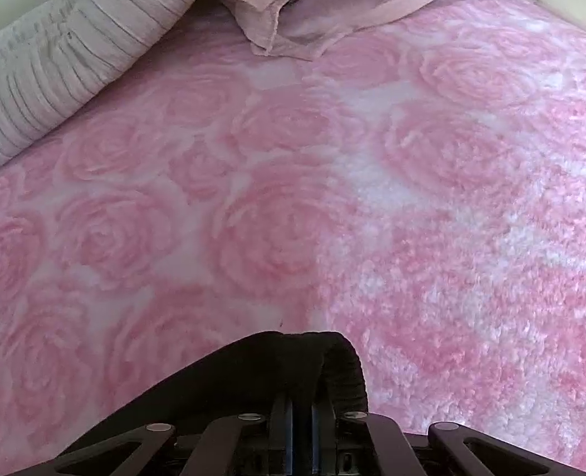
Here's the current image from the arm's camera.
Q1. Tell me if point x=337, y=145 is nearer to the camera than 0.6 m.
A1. Yes

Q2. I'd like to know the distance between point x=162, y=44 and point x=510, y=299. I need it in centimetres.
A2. The distance from point x=162, y=44 to point x=510, y=299 is 51.3 cm.

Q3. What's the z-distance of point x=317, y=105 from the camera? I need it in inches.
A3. In camera coordinates, point x=317, y=105 has a depth of 13.7 in.

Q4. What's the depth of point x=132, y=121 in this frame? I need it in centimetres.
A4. Along the camera's viewing axis, point x=132, y=121 is 39.1 cm out.

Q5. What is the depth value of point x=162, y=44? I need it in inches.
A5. From the lens, point x=162, y=44 is about 19.8 in away.

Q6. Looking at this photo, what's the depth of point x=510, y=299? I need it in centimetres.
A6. The depth of point x=510, y=299 is 20.7 cm.

